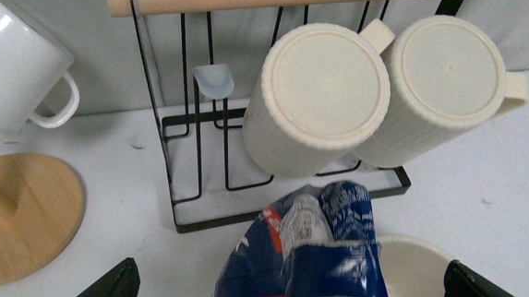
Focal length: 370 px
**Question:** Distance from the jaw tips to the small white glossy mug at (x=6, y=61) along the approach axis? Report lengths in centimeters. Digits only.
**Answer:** 14

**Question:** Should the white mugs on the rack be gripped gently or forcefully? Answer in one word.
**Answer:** Gently

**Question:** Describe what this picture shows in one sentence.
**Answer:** Two upside-down white mugs sit on a black metal rack on a white surface, with another white mug on the left, a round wooden piece, and a dark blue patterned cloth in front of a round white item.

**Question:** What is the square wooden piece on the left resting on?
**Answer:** It's round, not square; it's on a white surface.

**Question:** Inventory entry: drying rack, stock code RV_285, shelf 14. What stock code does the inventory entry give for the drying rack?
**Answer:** The stock code for the drying rack is RV_285.

